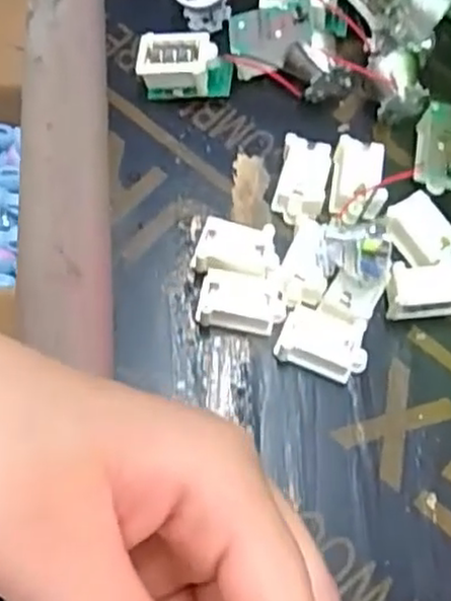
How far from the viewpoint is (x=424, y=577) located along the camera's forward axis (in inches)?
8.67

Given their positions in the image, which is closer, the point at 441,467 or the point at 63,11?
the point at 441,467

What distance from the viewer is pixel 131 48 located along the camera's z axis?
29.1cm

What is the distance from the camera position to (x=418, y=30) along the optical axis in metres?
0.264

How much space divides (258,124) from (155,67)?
0.147ft

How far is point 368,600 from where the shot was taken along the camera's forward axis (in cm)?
21.7

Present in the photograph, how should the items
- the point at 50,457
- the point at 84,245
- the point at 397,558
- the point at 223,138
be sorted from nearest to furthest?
1. the point at 50,457
2. the point at 397,558
3. the point at 84,245
4. the point at 223,138

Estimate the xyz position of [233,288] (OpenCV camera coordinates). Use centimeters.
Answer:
(0.3, -0.4, 23.9)

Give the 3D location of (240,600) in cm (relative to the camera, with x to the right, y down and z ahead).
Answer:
(0.3, 6.3, 14.8)

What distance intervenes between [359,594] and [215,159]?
162mm

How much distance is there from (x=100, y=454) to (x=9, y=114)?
0.918 metres

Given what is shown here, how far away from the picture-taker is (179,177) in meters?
0.271

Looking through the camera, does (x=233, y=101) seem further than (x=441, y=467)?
Yes

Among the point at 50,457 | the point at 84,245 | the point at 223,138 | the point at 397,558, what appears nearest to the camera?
the point at 50,457

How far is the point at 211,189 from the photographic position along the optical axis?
10.60 inches

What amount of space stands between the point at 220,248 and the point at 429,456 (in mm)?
98

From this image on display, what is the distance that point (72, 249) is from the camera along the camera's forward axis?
0.811 feet

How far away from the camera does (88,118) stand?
0.888ft

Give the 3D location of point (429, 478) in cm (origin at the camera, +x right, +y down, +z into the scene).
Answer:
(6.6, 5.8, 23.1)

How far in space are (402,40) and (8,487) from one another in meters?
0.213

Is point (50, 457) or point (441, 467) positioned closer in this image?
point (50, 457)

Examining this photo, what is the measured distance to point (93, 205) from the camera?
0.259 meters

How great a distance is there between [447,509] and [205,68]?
0.578 ft
